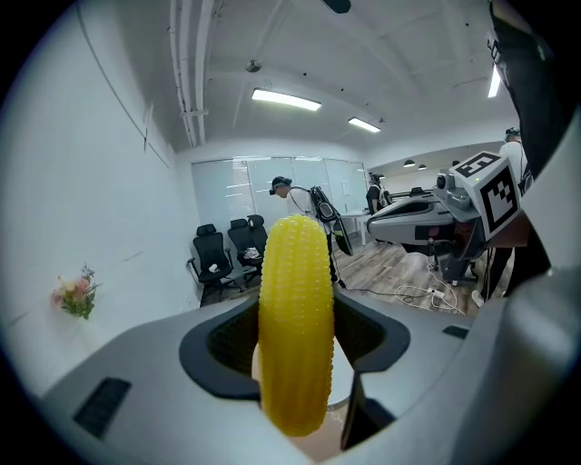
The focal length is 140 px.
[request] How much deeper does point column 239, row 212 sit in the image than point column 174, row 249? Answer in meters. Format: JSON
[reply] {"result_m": 1.19}
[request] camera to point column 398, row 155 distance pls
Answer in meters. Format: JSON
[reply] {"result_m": 3.42}
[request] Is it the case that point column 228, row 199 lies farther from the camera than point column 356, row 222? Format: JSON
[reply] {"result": false}
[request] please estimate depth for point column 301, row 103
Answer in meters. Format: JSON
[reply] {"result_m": 1.72}
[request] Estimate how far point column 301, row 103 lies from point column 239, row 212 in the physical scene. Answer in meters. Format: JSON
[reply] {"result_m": 2.20}
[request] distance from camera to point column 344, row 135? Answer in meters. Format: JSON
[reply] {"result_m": 3.78}
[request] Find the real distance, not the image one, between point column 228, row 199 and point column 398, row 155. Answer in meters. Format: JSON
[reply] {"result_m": 5.04}
